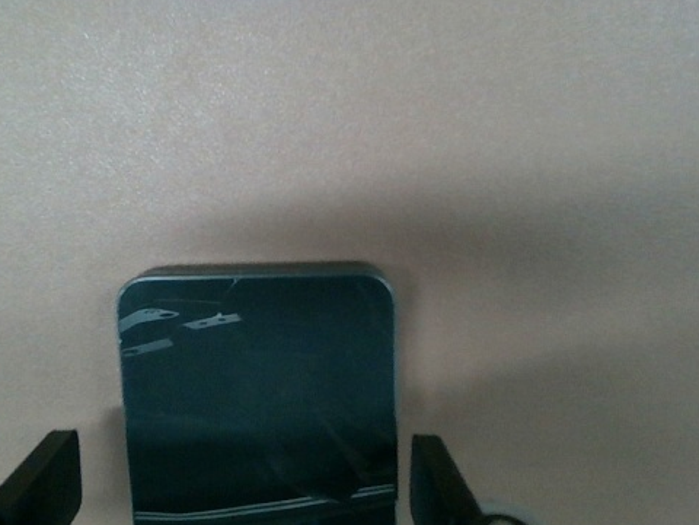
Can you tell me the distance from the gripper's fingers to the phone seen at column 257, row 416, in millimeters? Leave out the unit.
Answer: 22
